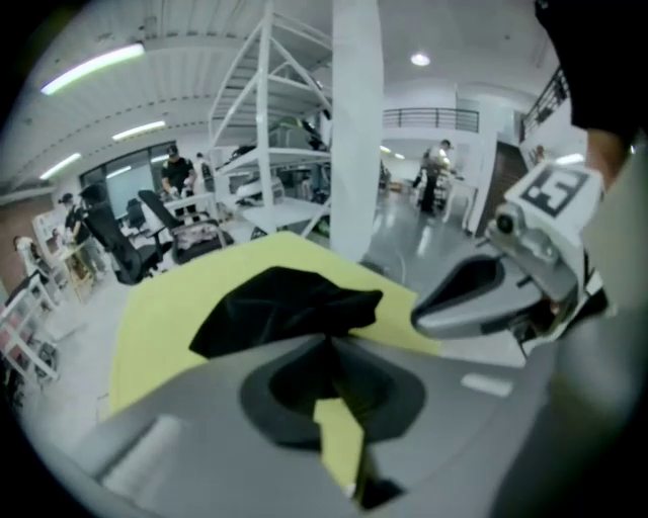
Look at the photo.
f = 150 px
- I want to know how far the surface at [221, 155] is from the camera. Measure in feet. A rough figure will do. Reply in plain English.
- Its depth is about 12 feet.
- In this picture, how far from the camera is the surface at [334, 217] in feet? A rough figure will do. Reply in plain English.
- It's 4 feet away.
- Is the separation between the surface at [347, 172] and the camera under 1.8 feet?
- no
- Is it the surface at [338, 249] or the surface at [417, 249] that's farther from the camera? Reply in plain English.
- The surface at [417, 249], it's more distant.
